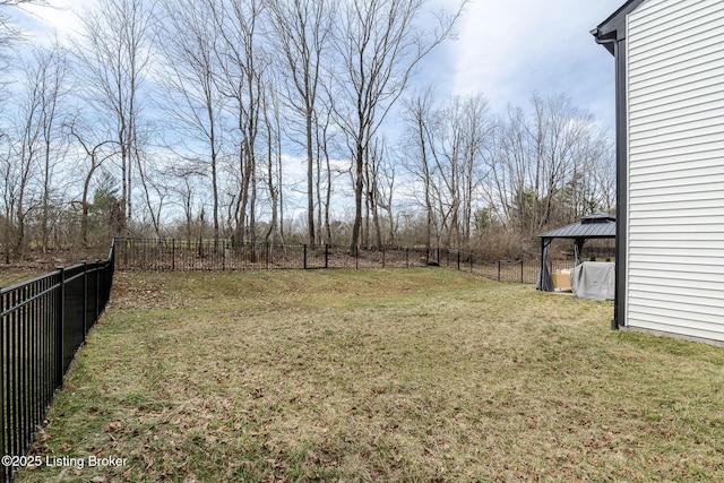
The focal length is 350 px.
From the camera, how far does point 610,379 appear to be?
3.74 meters

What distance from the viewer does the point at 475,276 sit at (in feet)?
53.9

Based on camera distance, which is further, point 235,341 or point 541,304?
point 541,304

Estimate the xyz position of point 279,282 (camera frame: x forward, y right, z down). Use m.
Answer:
(11.16, -2.64, 1.31)

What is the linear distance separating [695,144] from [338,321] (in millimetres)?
5997

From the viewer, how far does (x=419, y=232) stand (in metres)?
28.3

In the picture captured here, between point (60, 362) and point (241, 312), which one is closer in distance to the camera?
point (60, 362)

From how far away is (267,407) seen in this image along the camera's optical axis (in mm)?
2967

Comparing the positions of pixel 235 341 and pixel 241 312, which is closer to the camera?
pixel 235 341

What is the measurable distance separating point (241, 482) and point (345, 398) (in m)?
1.25

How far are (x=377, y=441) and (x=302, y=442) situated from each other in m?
0.53

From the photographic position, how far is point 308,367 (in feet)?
13.0

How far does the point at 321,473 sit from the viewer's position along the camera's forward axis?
7.14 feet

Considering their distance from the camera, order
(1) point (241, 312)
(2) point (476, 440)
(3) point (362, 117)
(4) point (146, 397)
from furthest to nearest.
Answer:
(3) point (362, 117) > (1) point (241, 312) > (4) point (146, 397) > (2) point (476, 440)

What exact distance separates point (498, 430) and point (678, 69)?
5.94 m

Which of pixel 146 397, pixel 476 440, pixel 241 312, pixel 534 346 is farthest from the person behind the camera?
pixel 241 312

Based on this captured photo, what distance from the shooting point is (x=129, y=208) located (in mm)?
13398

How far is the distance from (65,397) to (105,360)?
1097 mm

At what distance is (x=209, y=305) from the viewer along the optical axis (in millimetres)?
8000

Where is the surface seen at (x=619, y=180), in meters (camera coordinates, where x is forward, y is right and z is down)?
(5.82, 4.31, -1.02)

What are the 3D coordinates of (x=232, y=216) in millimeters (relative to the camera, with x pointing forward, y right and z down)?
(16422, -6123, -1176)

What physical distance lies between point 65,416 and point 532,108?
32423 mm

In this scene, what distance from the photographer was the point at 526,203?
29938 mm
